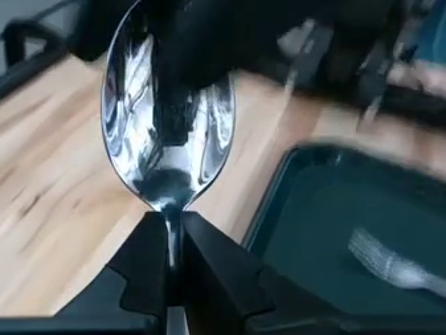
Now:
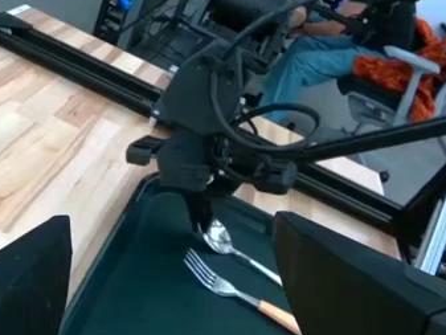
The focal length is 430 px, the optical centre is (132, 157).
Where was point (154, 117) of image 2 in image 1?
[291, 80]
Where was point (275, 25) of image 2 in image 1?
moved
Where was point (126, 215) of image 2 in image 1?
[270, 195]
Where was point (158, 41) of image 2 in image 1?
hidden
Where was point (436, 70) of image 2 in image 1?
out of view
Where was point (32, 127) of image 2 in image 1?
hidden
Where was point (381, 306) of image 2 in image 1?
on the gripper
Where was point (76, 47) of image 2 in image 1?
hidden
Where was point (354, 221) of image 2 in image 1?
out of view
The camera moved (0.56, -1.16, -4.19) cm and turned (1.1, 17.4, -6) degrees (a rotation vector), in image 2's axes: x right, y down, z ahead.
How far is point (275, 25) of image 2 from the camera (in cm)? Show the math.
Same point in image 1: it moved, so can't triangulate
Depth ≈ 39.2 cm
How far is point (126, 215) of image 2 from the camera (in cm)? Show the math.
Same point in image 1: (270, 195)
Lens distortion: small
Without the rotation = (270, 195) rotated by (-1.1, -17.4, 6) degrees = (130, 208)
Shift in y = 208 - 215 = -7 px, too small to triangulate
Depth ≈ 47.6 cm
